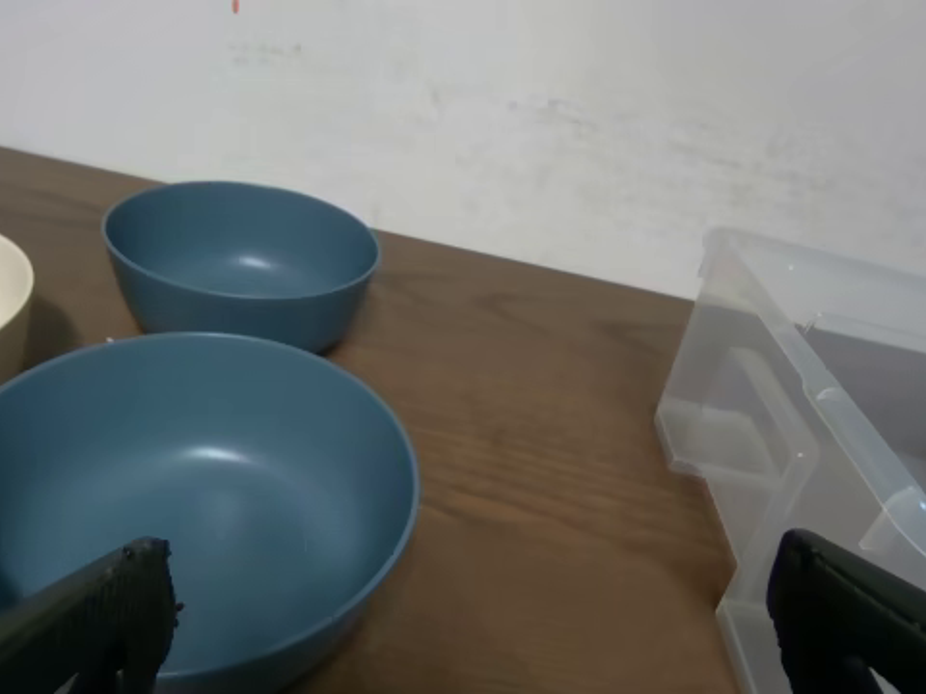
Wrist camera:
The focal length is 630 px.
The estimated depth of the container at [855, 367] from the camera is 420mm.
Taken left-right from the claw, the blue bowl at [205, 442] is located 127mm left.
Ignoring sideways offset, the blue bowl at [205, 442] is ahead of the fingertips along the gripper's pointing direction by 189mm.
To be in line with the container at [855, 367], the fingertips should slide 267mm right.
